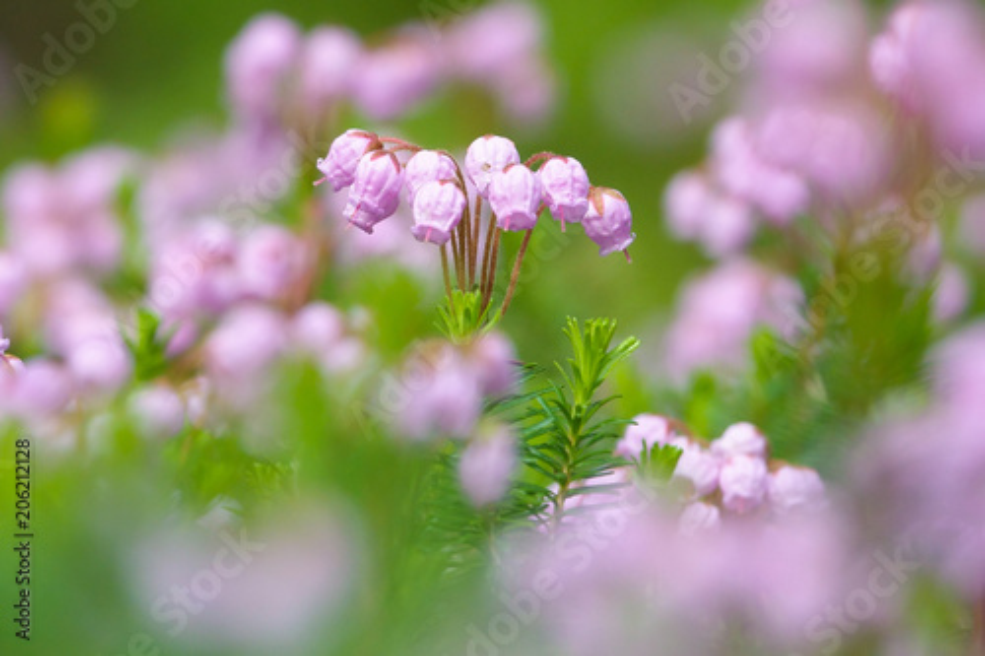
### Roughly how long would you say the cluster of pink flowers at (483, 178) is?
approximately 1.1 inches

